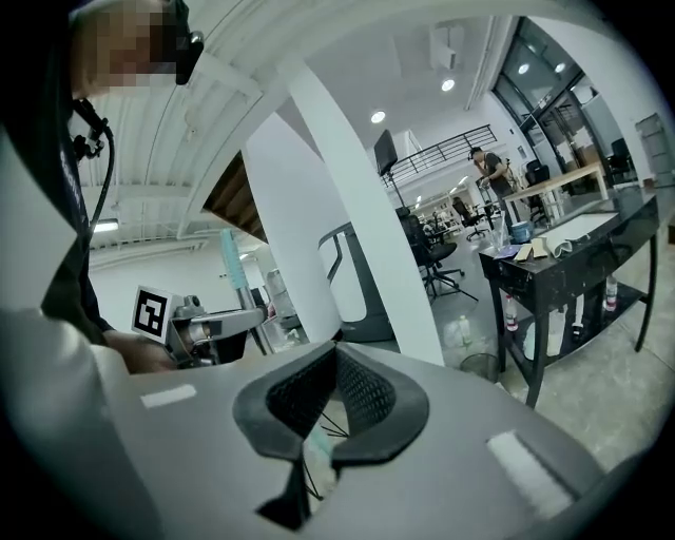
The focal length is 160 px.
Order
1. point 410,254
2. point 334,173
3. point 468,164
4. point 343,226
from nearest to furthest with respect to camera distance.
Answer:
point 410,254 → point 334,173 → point 343,226 → point 468,164

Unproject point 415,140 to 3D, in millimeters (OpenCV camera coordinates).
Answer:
(3051, -4857, 5021)

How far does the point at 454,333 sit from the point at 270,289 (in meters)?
2.704

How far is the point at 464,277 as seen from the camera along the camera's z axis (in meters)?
1.703

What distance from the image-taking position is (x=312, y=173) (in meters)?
2.474

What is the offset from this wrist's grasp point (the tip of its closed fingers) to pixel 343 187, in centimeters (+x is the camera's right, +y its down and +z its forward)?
(3.5, -43.7, 65.0)

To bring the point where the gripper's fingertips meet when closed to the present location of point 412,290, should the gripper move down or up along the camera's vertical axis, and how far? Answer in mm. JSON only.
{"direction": "down", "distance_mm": 75}

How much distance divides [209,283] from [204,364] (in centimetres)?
385.1

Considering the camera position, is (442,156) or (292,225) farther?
(442,156)

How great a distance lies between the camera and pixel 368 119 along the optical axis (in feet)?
13.790

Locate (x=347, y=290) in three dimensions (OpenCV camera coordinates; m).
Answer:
(0.082, 0.230, 1.338)

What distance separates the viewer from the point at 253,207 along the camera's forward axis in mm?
2357

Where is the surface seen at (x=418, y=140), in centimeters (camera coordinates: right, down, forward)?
(315.7, -482.8, 495.9)

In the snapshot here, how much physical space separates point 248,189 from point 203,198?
68.0 cm

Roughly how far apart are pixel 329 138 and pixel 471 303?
1689 mm

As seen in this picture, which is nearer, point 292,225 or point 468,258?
point 292,225

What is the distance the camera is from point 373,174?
683mm

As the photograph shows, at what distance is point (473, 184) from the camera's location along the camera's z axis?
467.3 centimetres

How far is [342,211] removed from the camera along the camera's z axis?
303.3 cm

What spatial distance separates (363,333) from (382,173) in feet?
4.880

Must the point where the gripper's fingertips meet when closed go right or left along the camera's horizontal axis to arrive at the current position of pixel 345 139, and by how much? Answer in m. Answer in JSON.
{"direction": "right", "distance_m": 0.046}

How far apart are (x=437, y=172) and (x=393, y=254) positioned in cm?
642.3

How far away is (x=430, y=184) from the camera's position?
17.421 ft

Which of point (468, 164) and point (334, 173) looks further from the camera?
point (468, 164)

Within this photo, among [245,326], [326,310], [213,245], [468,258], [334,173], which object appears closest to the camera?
[245,326]

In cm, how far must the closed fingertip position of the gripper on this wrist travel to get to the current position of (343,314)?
140.0

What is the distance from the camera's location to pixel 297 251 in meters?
1.545
